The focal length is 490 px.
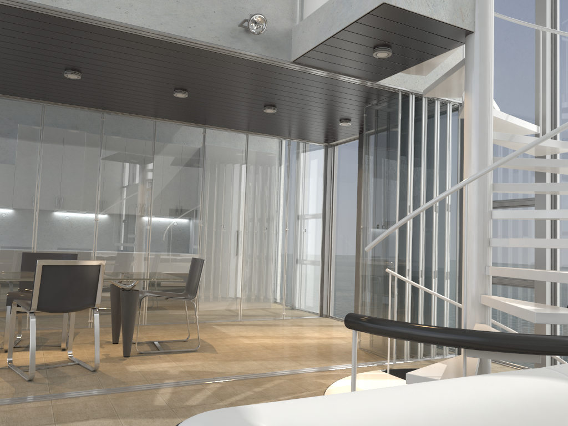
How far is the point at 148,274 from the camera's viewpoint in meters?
5.09

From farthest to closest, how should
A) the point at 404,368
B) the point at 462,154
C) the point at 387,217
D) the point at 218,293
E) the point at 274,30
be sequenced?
the point at 218,293 > the point at 462,154 > the point at 387,217 > the point at 404,368 > the point at 274,30

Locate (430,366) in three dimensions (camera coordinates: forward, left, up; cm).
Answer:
(297, -89, -93)

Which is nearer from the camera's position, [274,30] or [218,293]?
[274,30]

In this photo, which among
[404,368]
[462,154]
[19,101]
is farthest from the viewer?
[19,101]

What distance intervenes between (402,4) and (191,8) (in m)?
1.66

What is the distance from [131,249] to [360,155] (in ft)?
11.0

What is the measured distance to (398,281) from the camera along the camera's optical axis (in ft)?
16.3

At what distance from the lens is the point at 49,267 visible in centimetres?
381

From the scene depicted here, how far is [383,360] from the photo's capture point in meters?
4.78

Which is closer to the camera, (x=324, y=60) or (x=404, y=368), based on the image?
(x=324, y=60)

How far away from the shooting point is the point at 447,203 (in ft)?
17.0

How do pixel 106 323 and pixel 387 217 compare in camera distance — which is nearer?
pixel 387 217

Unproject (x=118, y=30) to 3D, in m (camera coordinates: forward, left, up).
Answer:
(3.73, 1.25, 1.39)

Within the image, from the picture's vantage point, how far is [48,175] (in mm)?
5884

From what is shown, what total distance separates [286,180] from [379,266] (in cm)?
266

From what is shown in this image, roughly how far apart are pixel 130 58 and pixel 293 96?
1755 millimetres

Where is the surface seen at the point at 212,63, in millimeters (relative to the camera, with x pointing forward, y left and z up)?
(4398, 642, 1336)

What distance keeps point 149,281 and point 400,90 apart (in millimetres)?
3892

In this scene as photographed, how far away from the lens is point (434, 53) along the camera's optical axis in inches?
158

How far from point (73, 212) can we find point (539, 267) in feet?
16.8

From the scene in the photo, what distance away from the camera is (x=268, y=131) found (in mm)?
6967

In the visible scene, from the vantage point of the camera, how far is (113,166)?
6201 mm
